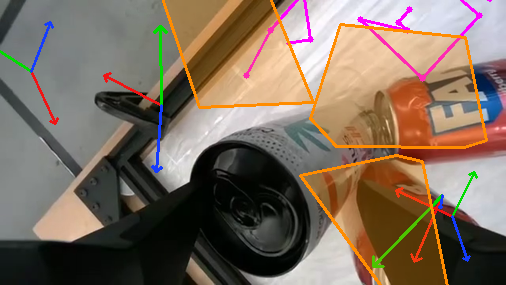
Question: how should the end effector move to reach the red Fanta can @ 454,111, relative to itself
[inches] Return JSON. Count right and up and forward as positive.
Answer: {"right_in": 4.4, "up_in": 0.9, "forward_in": 2.3}

